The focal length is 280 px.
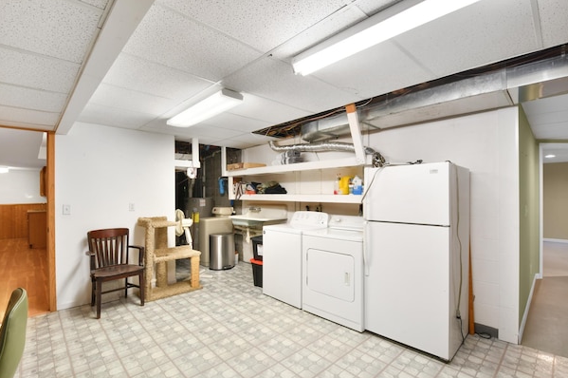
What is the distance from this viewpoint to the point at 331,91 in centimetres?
251

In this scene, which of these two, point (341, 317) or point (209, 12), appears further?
point (341, 317)

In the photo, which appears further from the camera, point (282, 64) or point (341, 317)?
point (341, 317)

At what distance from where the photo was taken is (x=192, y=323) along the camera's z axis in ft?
9.44

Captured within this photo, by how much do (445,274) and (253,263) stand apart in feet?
8.24

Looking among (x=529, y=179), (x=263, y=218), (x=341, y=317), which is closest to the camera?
(x=341, y=317)

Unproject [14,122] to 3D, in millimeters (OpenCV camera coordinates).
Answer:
(-2757, -682, 2820)

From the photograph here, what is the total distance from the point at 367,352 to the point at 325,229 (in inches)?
57.1

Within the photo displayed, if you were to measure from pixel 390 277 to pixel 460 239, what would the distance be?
72 centimetres

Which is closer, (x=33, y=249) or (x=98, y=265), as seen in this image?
(x=98, y=265)

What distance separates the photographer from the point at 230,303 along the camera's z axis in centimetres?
340

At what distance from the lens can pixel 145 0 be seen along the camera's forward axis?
1117mm

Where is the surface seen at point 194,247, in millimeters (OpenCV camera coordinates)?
(-1736, 1136, 5381)

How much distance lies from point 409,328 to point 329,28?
241 cm

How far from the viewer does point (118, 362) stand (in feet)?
7.20

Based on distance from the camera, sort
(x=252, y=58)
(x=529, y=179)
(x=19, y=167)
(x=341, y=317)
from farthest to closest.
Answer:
(x=19, y=167) → (x=529, y=179) → (x=341, y=317) → (x=252, y=58)

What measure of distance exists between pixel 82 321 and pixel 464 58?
4.17 meters

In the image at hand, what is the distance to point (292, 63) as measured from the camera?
72.6 inches

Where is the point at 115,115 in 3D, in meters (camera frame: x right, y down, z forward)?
(-1.90, -0.82, 3.12)

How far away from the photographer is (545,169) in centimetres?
800

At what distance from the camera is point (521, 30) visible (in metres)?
1.57

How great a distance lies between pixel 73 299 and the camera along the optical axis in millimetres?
3328

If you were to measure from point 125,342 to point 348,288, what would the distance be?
2.15 m
